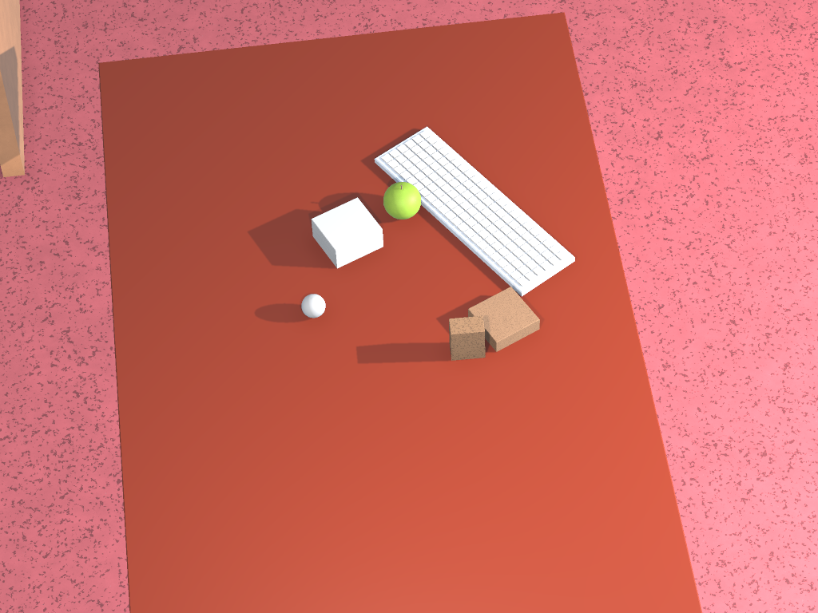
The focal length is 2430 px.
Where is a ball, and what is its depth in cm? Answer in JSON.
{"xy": [313, 306], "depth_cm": 439.9}
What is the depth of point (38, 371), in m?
5.48
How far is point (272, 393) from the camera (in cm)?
432.6
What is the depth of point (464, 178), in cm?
460.9
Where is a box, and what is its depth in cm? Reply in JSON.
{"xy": [466, 338], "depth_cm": 431.2}
